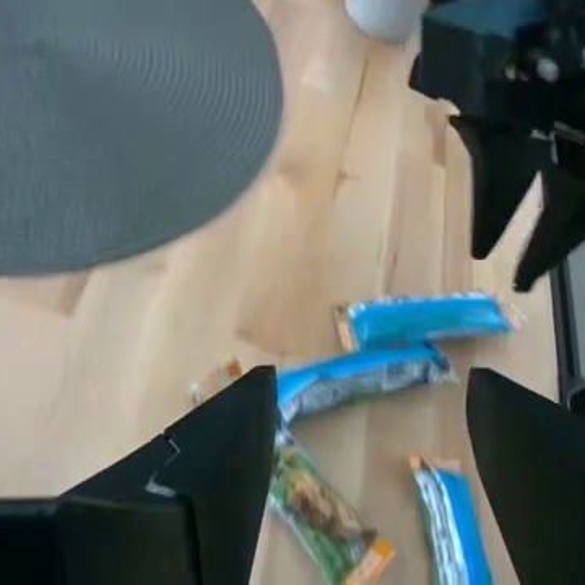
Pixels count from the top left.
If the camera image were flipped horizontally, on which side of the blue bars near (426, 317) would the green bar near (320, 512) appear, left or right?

Right.

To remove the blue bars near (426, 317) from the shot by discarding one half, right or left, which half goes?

Right.

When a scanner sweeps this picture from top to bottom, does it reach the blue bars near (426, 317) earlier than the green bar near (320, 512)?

Yes.

